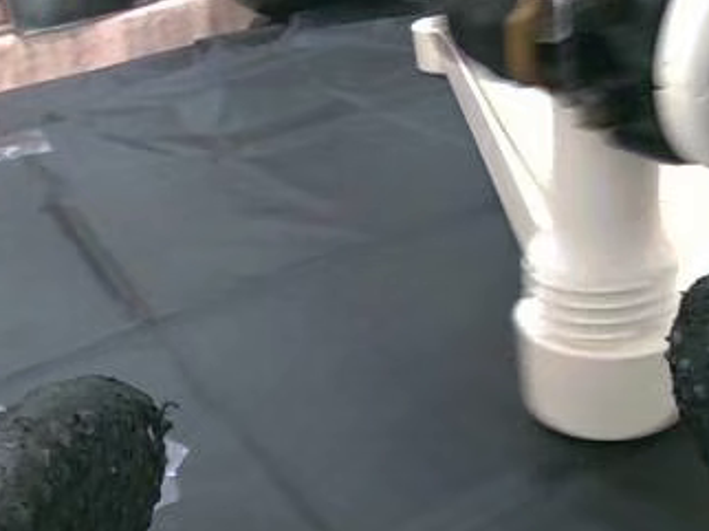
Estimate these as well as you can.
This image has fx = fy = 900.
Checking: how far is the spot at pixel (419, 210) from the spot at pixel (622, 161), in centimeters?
23.1 cm
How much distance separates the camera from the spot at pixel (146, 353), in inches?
15.3 in
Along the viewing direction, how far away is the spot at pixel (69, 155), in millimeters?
629 mm
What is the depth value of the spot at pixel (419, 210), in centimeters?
48.5 cm
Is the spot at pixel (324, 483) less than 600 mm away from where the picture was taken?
yes
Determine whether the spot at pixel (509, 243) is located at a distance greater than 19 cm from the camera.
yes
